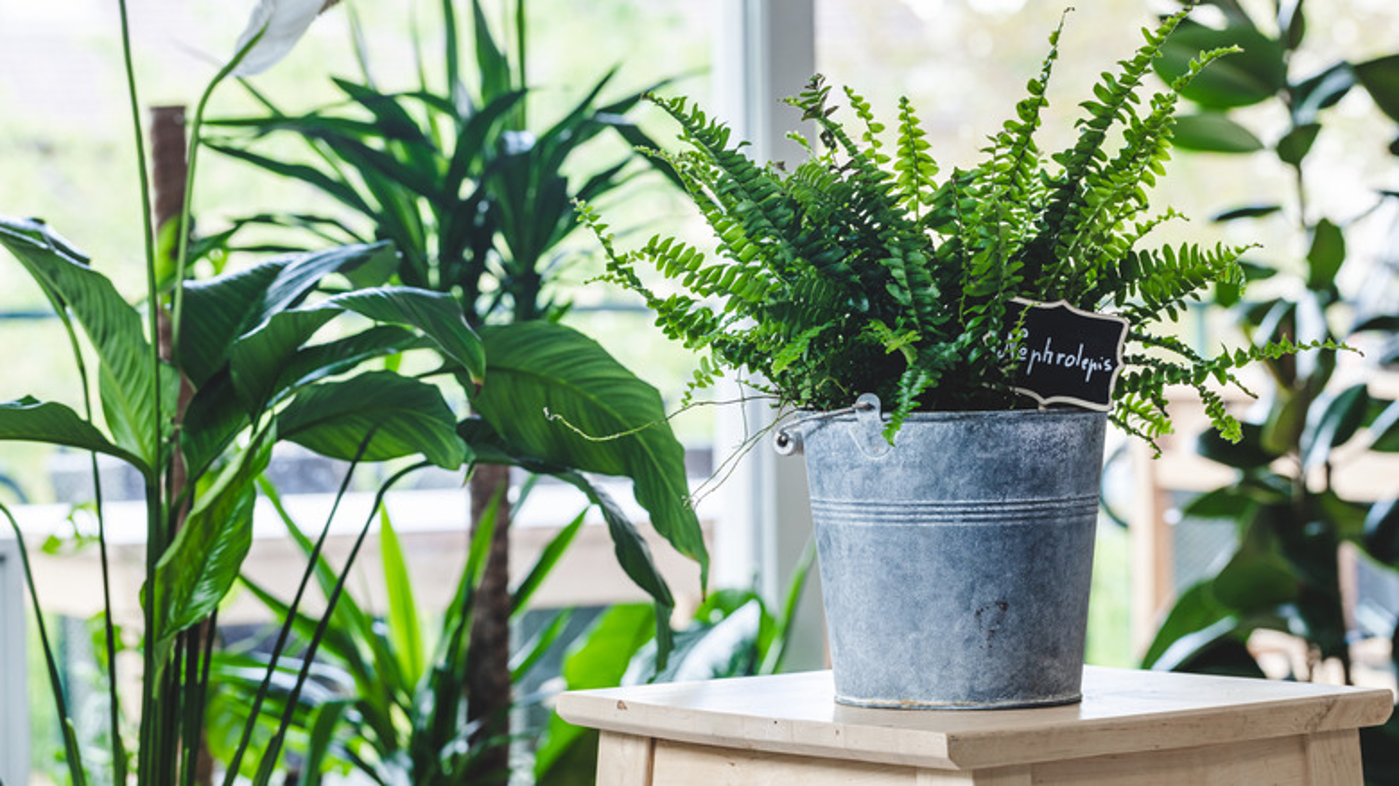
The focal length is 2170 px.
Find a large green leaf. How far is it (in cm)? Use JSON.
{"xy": [589, 419], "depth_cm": 159.2}
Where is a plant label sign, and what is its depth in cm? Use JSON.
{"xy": [1066, 352], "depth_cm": 126.3}
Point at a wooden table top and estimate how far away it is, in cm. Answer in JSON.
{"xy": [974, 731], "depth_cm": 116.3}
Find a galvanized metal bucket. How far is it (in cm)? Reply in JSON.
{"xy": [955, 551], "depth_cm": 125.4}
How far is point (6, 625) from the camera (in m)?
1.829
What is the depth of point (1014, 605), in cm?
125.8
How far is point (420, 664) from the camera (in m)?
2.092
